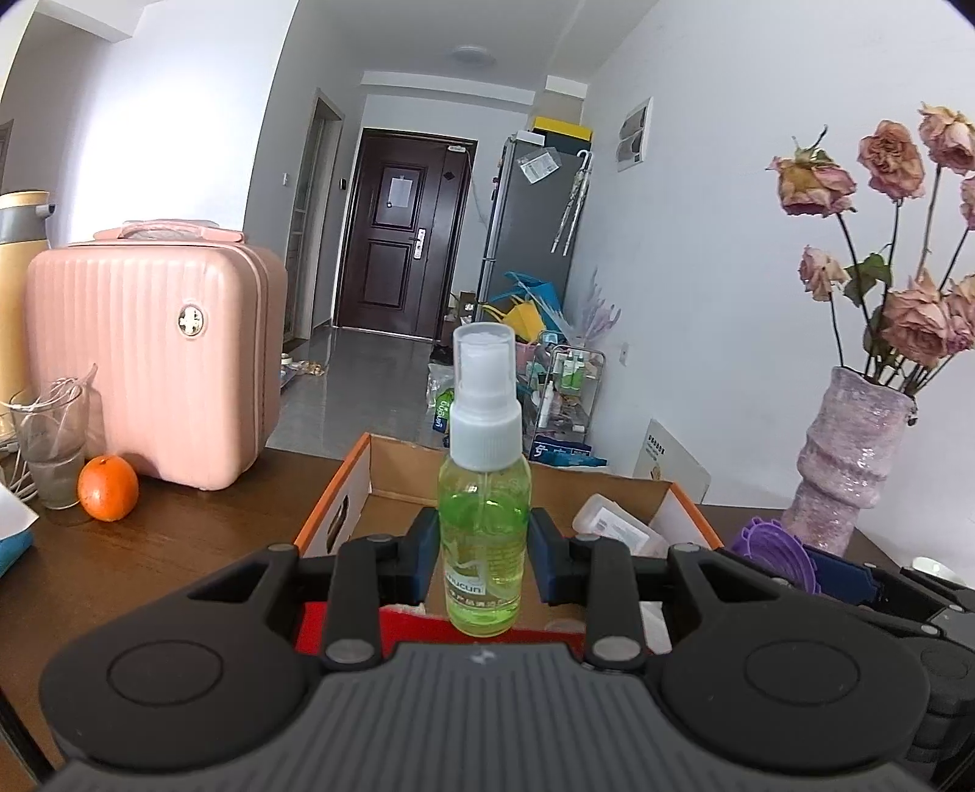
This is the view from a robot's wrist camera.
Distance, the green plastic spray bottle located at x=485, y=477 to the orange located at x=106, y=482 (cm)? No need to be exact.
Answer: Straight line: 36 centimeters.
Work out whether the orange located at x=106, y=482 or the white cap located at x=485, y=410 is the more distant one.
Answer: It's the orange.
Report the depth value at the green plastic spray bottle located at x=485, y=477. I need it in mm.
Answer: Depth: 127 millimeters.
